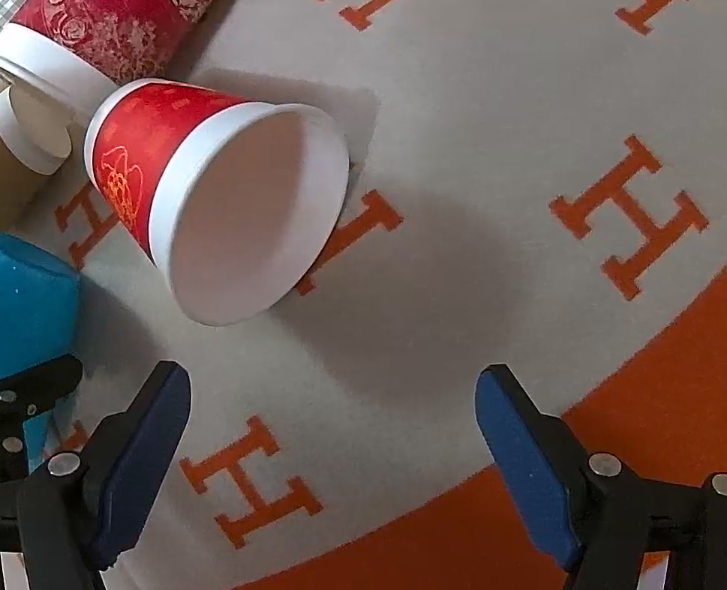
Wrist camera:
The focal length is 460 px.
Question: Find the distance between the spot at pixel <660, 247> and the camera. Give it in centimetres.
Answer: About 14.4 centimetres.

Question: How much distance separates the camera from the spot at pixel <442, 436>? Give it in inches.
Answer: 6.2 inches or so.

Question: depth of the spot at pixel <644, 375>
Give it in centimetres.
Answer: 14.2 centimetres from the camera.

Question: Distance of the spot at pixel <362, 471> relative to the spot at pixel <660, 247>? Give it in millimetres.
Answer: It comes to 137 millimetres.

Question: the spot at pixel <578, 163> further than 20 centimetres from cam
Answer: no

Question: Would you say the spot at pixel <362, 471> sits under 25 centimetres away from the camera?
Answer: yes

